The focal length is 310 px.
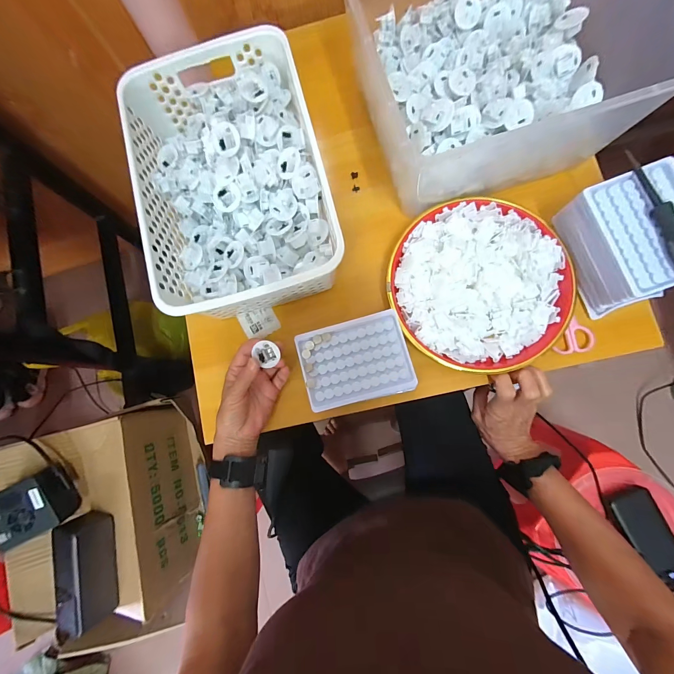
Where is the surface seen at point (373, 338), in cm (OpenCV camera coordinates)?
(4.4, 0.3, 38.4)

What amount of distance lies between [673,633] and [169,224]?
2.118 ft

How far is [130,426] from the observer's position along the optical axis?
43.1 cm

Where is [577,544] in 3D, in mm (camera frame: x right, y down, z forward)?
(261, 226, 337)

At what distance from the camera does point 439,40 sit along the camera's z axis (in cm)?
41.9

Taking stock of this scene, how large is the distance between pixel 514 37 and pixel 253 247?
16.14 inches

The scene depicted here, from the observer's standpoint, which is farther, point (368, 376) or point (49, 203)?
point (49, 203)

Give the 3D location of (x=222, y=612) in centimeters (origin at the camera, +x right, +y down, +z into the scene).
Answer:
(-11.4, 27.4, 29.7)

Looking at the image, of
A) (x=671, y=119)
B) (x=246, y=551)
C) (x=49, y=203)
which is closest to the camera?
(x=246, y=551)

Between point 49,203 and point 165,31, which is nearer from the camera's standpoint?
point 165,31

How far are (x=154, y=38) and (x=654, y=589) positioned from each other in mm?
830

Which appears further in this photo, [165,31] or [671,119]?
[671,119]

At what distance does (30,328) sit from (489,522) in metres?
0.70

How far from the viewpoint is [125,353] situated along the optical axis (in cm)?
63.3

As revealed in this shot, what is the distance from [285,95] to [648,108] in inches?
15.89

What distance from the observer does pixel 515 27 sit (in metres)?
0.41

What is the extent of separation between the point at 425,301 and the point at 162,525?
1.593 feet

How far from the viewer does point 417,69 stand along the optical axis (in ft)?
1.35

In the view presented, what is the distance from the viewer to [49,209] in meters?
0.80

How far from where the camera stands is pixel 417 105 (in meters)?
0.39

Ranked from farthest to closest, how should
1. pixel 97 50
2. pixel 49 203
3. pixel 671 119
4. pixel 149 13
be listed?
1. pixel 49 203
2. pixel 671 119
3. pixel 97 50
4. pixel 149 13

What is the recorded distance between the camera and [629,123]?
36.7cm

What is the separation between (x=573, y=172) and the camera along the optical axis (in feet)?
1.42
